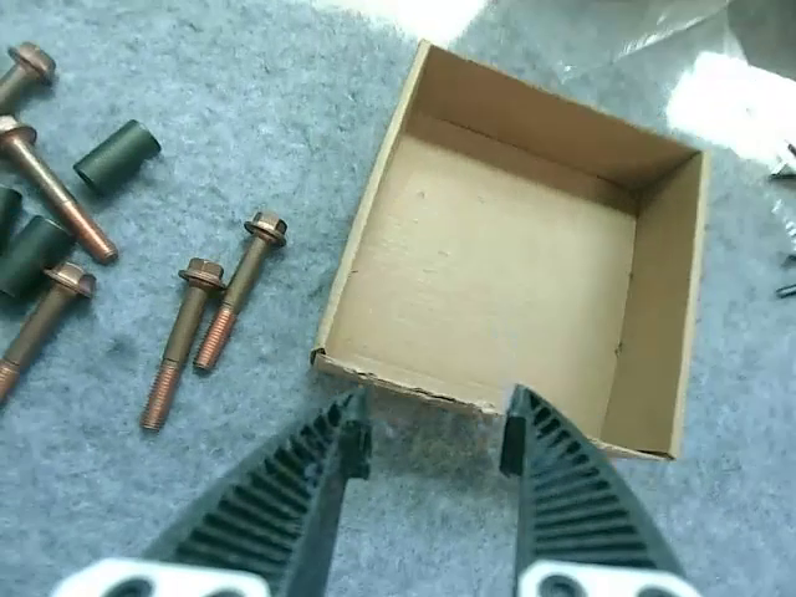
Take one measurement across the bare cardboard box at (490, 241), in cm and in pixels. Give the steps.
Physical span ~ 15.0 cm
Edge pixels: (361, 201), (697, 305)
Apparent span = sqrt((697 - 361)**2 + (305 - 201)**2) = 352 px
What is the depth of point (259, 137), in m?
0.274
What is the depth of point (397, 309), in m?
0.267
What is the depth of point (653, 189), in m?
0.307
